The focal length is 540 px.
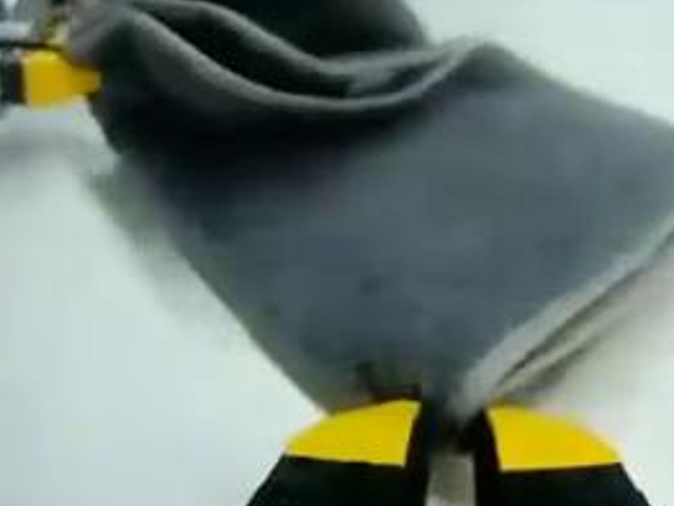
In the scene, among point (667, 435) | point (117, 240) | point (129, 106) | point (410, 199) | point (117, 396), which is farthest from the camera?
point (129, 106)

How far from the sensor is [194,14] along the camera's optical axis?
0.758ft

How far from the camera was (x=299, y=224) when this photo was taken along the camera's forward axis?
7.82 inches

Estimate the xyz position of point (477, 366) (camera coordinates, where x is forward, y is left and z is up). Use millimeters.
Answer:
(120, -31, -26)

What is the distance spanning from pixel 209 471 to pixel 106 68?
0.22 meters

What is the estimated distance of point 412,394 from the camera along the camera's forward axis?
124 millimetres

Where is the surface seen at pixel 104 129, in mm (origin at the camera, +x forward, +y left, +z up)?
(289, 136, 65)

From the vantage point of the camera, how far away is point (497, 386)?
118 mm

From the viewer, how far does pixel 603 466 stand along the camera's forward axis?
0.264 ft

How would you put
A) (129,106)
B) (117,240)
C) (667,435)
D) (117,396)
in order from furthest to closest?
(129,106), (117,240), (117,396), (667,435)

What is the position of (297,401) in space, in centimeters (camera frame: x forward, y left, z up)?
(15.2, 1.2, -4.3)

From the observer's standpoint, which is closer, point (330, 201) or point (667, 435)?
point (667, 435)

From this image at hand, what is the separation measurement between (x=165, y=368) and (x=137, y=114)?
0.16 m

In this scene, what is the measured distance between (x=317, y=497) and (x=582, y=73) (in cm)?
35.8

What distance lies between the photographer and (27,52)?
264 millimetres

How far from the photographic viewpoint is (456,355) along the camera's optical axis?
0.416 feet

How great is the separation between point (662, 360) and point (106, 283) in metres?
0.20

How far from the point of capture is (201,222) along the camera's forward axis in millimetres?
222

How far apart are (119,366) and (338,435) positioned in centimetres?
9.8

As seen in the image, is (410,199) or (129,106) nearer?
(410,199)

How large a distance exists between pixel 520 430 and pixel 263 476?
0.226ft

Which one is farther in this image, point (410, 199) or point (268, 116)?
point (268, 116)

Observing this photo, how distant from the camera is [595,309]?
134 millimetres
